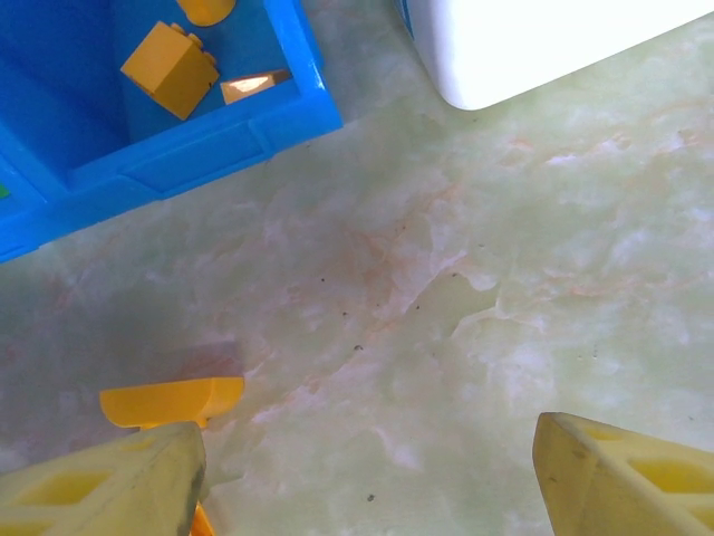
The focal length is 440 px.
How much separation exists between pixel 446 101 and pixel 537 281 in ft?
0.358

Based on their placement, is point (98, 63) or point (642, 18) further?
point (98, 63)

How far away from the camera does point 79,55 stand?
26.9 centimetres

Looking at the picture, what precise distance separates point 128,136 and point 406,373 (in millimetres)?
235

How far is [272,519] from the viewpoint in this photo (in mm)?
215

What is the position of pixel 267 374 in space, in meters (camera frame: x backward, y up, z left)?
(-0.233, -0.057, 0.050)

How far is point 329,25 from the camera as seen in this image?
0.907 feet

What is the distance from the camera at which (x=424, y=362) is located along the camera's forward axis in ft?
0.714

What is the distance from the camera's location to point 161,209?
0.271 meters

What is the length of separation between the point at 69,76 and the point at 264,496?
262mm

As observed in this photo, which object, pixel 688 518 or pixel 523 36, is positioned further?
pixel 523 36

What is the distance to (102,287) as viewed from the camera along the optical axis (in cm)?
26.8

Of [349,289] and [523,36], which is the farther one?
[349,289]

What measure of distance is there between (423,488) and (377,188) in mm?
156

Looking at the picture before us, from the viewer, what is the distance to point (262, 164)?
263 mm

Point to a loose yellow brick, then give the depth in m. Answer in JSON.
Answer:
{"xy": [173, 400], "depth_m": 0.207}

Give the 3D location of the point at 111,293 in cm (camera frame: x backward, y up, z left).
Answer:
(-26.5, -1.5, 15.3)

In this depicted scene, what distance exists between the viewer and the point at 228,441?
9.02 inches
